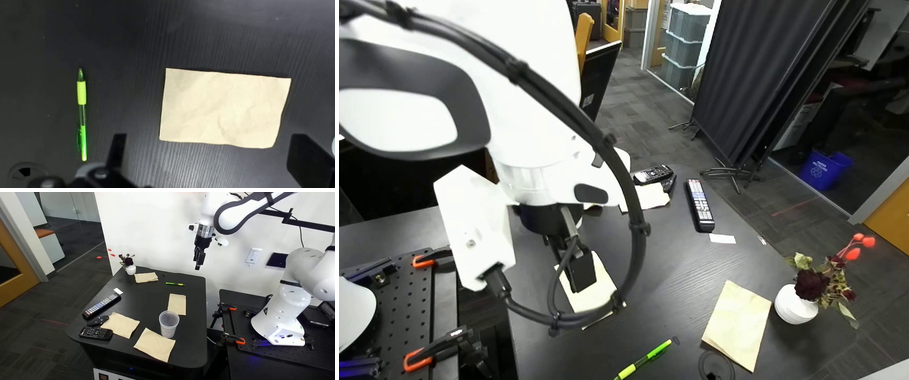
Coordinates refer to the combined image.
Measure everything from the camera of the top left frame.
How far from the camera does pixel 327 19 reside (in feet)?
1.278

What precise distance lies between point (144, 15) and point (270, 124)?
0.761ft

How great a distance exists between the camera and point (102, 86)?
40.6 cm

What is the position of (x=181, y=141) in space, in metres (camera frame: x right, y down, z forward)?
(0.020, 0.070, 0.438)

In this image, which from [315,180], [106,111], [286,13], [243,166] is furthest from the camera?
[243,166]

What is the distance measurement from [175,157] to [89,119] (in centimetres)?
14.0

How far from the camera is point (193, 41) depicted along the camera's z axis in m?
0.391

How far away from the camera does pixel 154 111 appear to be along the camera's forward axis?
420mm

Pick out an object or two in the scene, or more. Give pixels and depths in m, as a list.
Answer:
- green pen [83,115]: 0.415 m
- table [125,97]: 0.412 m
- tan paper note [223,108]: 0.423 m

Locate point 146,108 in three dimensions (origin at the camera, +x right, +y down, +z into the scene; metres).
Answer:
(-0.030, 0.021, 0.418)

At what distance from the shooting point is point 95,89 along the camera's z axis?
1.334 feet

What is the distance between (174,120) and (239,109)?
0.092m

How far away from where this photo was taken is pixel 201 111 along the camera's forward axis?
1.389 feet

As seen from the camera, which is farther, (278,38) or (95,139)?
(95,139)

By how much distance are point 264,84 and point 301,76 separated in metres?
0.050

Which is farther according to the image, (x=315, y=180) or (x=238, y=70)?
(x=238, y=70)

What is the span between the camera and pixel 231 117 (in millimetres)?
428

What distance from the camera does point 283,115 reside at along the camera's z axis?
43.1 centimetres
